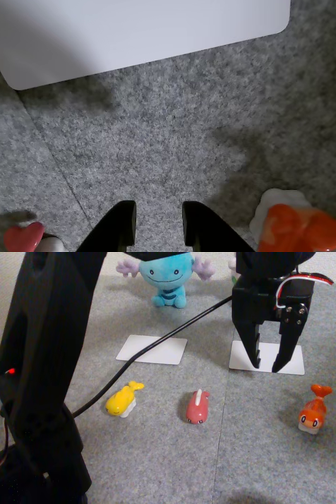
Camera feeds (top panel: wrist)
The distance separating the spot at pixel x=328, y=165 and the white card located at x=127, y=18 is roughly 19.2 cm.
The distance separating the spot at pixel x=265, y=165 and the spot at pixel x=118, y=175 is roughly 12.2 cm.
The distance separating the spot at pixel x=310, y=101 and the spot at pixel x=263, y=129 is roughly 3.6 cm.
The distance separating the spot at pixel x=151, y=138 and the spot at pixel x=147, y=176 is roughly 3.7 cm.
